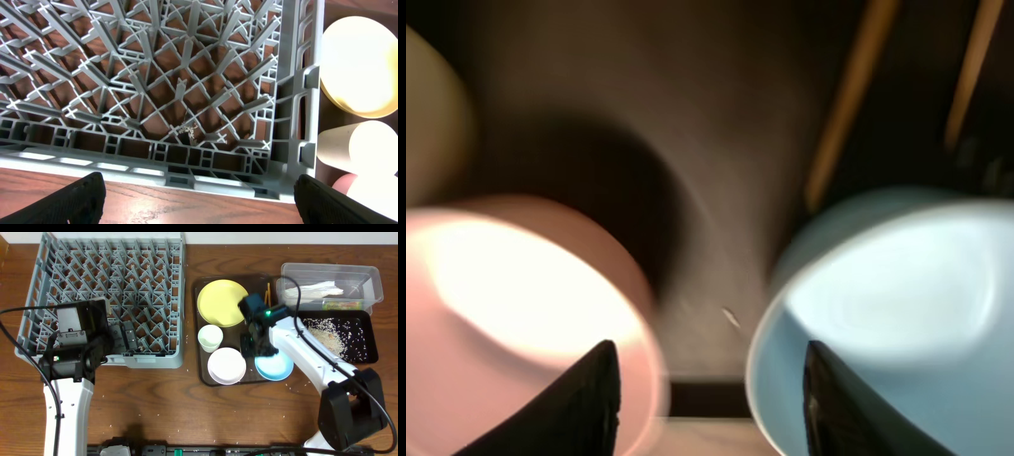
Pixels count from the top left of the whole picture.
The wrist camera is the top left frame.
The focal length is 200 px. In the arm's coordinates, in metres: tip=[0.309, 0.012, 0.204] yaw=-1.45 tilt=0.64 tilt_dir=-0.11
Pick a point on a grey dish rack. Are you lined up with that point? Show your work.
Grey dish rack: at (155, 81)
Spot straight below the gripper: (176, 158)
Gap right in the picture ≈ -0.034 m
Gap up in the picture ≈ 0.112 m
Picture right, in the arm's axes = (cos(yaw), sin(yaw)) = (cos(-1.45), sin(-1.45)) = (0.121, -0.993)
Picture up, in the arm's axes = (-sin(yaw), cos(yaw)) = (0.993, 0.121)
Move = gap right * picture right + gap up * picture up = -0.034 * (0.121, -0.993) + 0.112 * (0.993, 0.121) = (0.107, 0.047) m
Target = tip + move = (0.309, 0.012) + (0.107, 0.047) = (0.416, 0.059) m
Length of the move = sqrt(0.107^2 + 0.047^2) = 0.117 m
Lined up (within 0.02 m)? 0.117 >= 0.02, so no
